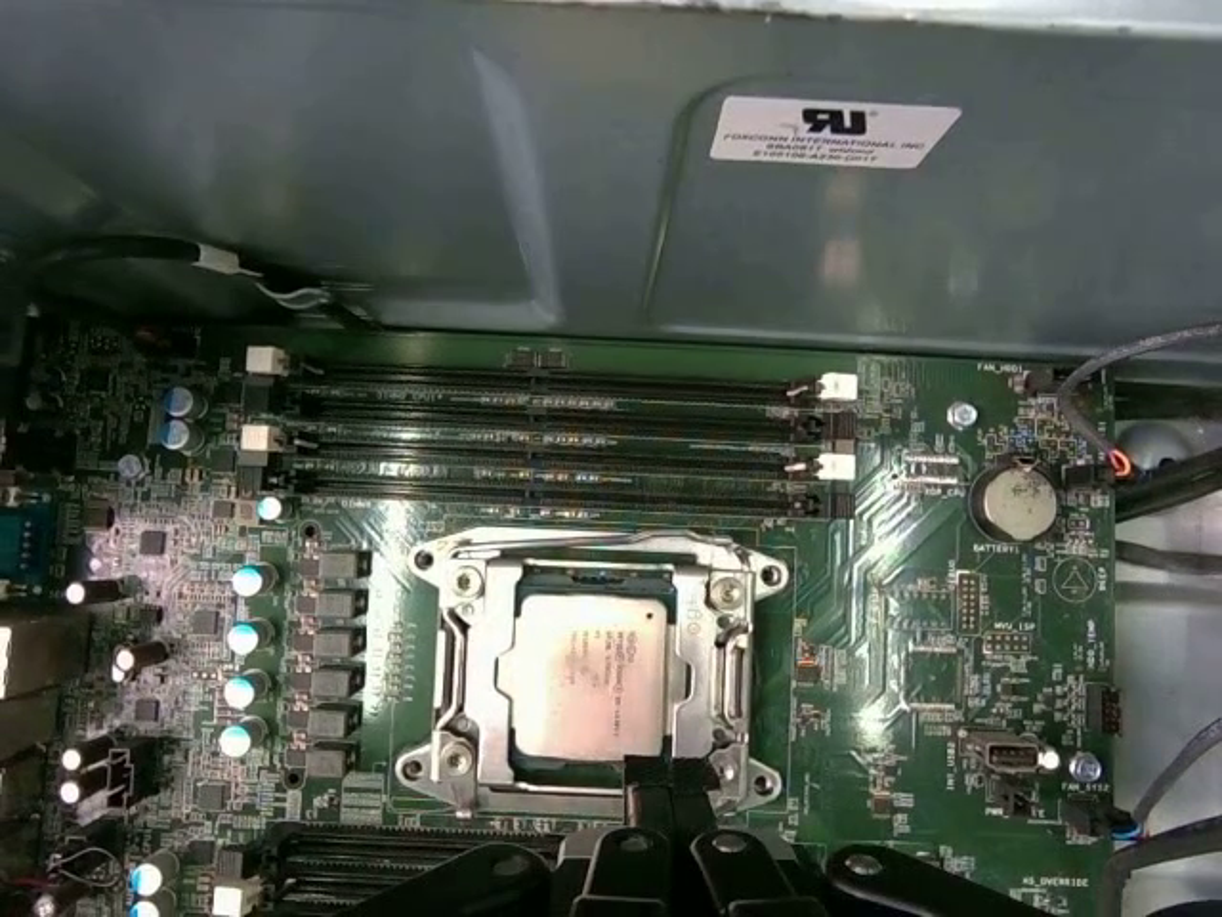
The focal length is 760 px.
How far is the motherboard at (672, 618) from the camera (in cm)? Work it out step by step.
Real size ≈ 28.6 cm
Edges: (12, 618), (1112, 618)
Size in the image = 1112 − 12 = 1100 px
Depth = focal length × real size / size in the image = 760 × 28.6 / 1100 = 19.8 cm
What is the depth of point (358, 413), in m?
0.206
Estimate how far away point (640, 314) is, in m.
0.192
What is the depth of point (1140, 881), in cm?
21.4
